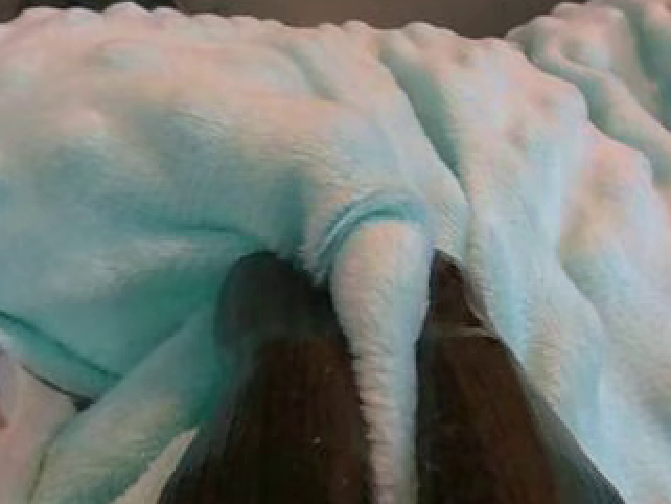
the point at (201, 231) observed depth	107 millimetres
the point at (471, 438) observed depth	68 millimetres
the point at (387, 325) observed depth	78 millimetres
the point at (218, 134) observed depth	102 millimetres
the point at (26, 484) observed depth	120 millimetres
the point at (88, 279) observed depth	117 millimetres
